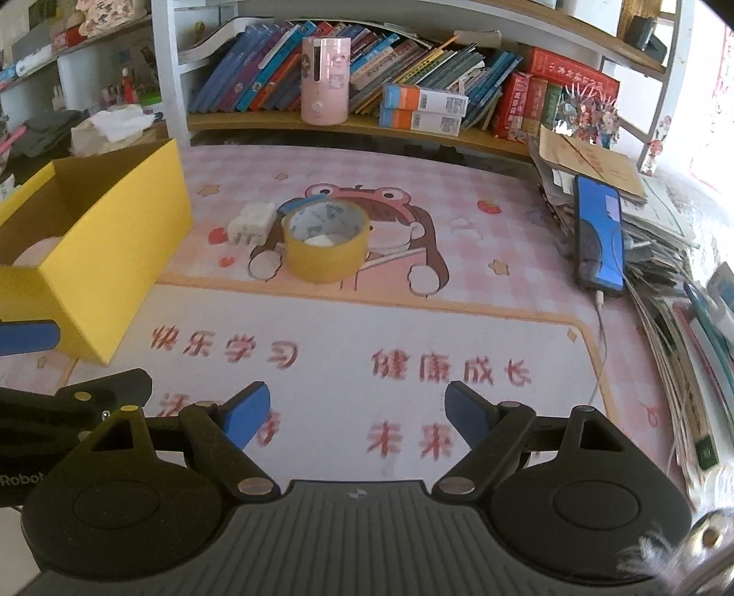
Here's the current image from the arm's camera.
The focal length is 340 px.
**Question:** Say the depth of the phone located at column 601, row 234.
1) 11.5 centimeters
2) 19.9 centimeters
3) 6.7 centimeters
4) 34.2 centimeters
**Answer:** 4)

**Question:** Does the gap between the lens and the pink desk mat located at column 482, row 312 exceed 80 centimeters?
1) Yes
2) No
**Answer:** 2)

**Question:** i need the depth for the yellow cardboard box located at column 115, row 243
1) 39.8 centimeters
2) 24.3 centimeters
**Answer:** 2)

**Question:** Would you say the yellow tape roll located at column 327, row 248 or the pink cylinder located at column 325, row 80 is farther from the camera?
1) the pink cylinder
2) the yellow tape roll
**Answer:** 1)

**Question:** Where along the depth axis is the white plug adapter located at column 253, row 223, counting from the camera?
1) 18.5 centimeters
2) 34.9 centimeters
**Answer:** 2)

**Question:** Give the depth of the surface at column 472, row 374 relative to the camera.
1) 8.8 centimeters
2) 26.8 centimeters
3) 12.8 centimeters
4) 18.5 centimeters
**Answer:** 2)

